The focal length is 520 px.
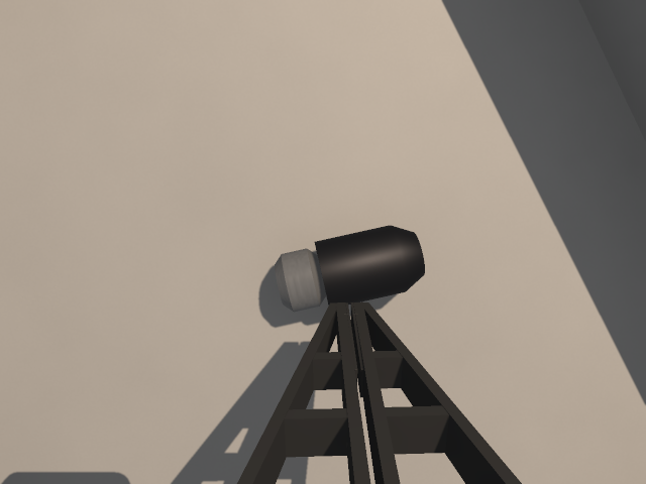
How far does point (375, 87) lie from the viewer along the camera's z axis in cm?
17.1

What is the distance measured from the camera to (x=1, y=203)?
0.556 ft

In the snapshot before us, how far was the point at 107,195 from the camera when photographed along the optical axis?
0.171m

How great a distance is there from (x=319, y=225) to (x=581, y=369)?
0.350ft

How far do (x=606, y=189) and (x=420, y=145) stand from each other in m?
0.066

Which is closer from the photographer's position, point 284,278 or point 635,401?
point 284,278

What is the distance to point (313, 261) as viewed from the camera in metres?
0.159

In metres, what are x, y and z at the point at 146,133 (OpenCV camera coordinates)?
(-0.058, -0.036, 0.169)

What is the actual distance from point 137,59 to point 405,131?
0.296 feet

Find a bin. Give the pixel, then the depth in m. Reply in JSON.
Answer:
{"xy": [290, 155], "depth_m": 0.172}

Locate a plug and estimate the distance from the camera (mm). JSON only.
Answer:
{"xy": [350, 268], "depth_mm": 154}

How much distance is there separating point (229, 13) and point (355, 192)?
71mm

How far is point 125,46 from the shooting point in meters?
0.167

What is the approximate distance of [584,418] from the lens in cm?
18.6

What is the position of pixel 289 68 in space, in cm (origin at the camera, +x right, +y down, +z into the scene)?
(-1.1, -5.7, 16.9)

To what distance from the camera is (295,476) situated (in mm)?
183

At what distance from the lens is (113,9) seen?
165 millimetres
